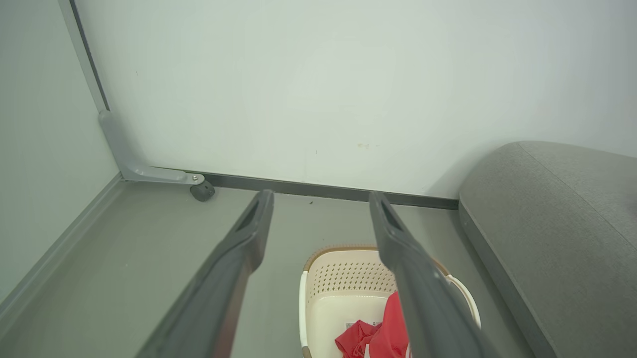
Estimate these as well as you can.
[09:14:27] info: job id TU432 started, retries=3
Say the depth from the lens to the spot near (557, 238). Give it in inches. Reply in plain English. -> Approximately 18 inches.
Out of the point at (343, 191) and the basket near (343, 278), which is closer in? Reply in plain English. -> That's the basket near (343, 278).
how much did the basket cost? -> can't tell from the photo
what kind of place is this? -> it's an indoor spot with a plain grey floor next to a white wall or panel.
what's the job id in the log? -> TU432
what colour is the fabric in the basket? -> the fabric is red.
